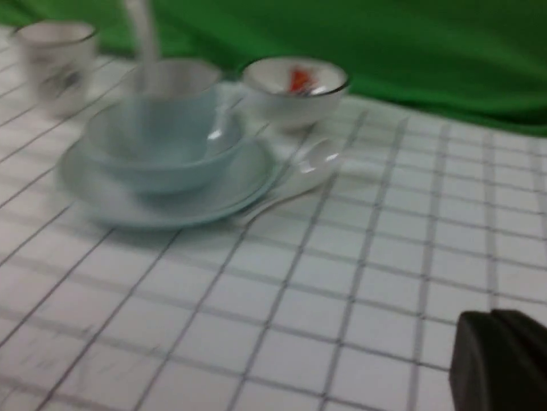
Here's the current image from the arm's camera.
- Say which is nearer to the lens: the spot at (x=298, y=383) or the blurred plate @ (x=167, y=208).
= spot at (x=298, y=383)
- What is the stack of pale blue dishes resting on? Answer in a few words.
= A white surface with dark grid lines
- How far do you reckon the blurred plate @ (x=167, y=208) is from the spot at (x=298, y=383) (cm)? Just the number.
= 17.9
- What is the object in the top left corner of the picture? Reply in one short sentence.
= It is a white cup with a dark rim and a printed design.
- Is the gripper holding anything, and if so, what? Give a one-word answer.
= Nothing
